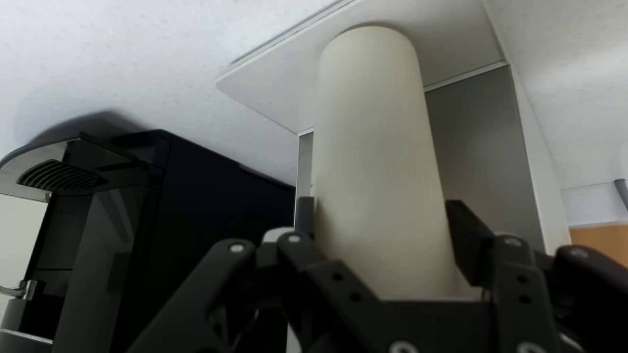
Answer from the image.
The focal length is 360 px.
Let me check the distance from the cup at pixel [376, 132] to pixel [275, 91]. Report lengths in cm. Number only. 12.7
Quick one: depth of pixel [198, 45], in cm? Number only. 25.6
Give the 3D distance separating pixel [534, 339] and the base plate at pixel [275, 83]. Report lengths in cm. Number only. 22.2
Pixel [300, 27] is how far from the camera, in cm? Number only. 21.2
